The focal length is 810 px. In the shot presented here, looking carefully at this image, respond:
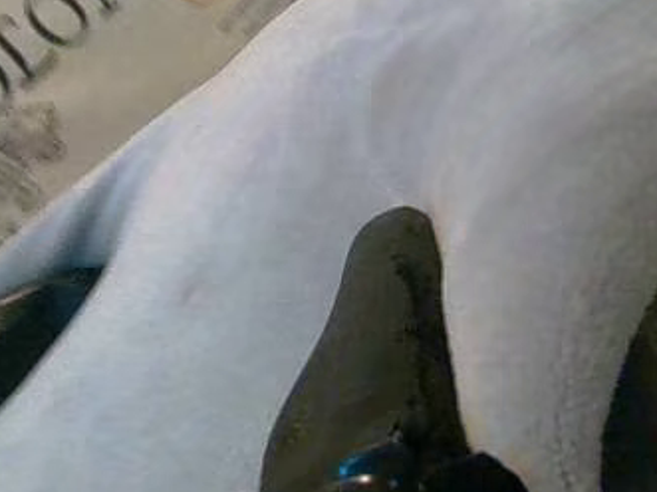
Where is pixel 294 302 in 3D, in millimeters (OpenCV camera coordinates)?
(-4, 7, 111)

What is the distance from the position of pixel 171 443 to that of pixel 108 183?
0.386 feet

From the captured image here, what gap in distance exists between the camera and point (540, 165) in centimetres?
6.4

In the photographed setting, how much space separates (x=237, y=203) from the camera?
0.128 meters

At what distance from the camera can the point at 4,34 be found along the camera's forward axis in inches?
27.39

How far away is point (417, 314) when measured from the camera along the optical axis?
0.065 meters

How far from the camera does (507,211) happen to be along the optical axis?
65 millimetres

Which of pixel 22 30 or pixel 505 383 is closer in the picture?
pixel 505 383

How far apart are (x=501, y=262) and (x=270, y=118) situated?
0.076 m

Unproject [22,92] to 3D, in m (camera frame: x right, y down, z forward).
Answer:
(-0.255, -0.130, 0.690)

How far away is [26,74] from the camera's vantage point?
2.282 ft

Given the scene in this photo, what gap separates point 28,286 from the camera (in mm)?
215

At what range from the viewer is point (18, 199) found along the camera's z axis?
667 mm

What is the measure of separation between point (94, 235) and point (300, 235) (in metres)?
0.112

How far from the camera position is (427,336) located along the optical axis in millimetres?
64

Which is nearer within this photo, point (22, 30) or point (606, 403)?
point (606, 403)

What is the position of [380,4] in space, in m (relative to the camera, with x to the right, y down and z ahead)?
(0.009, -0.040, 0.131)

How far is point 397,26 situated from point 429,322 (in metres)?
0.072

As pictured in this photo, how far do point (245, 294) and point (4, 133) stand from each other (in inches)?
24.46
